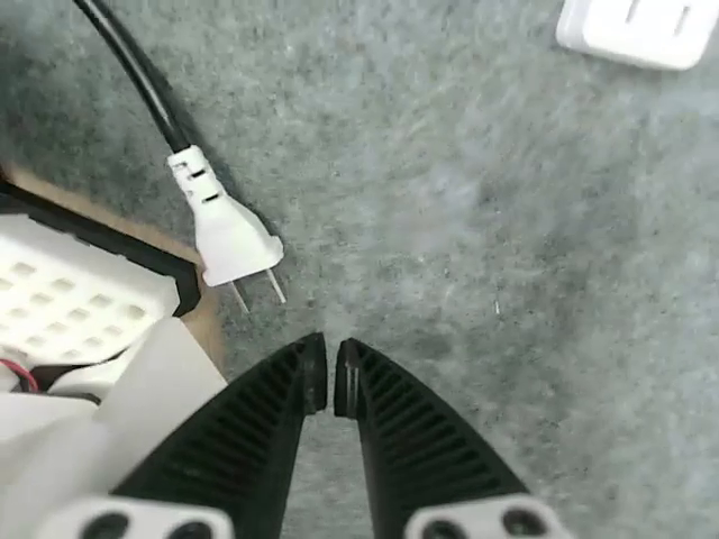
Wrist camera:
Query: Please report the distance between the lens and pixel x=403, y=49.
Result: 13.4 cm
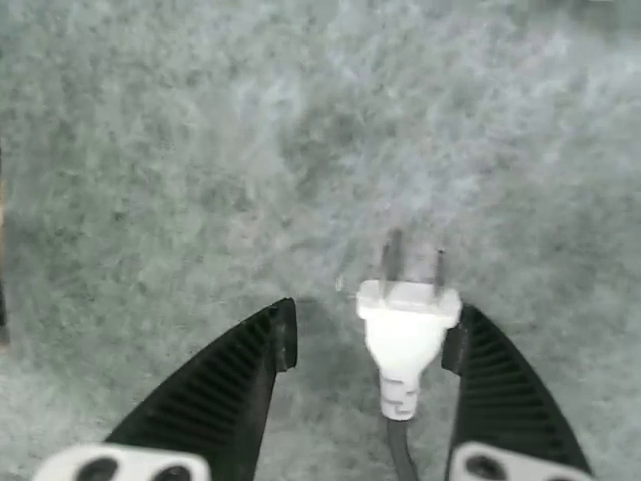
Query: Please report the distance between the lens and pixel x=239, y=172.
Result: 11.2 cm
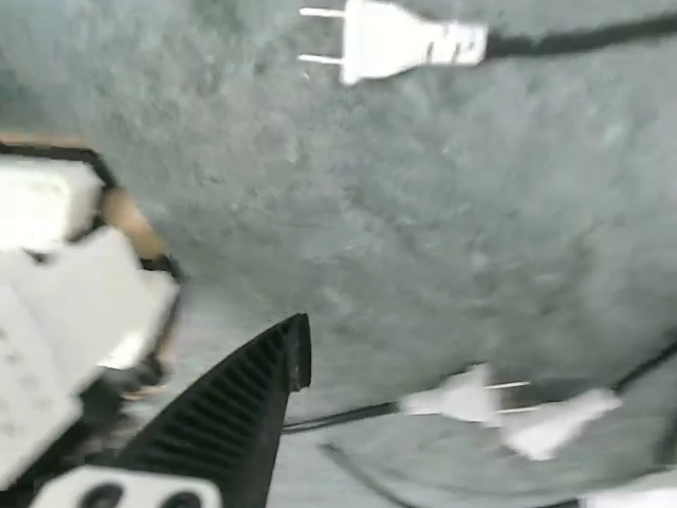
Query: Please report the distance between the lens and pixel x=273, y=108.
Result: 16.6 cm
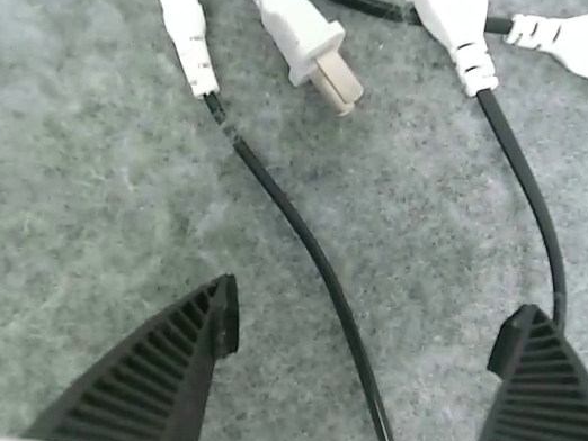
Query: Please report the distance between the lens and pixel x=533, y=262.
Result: 15.3 cm
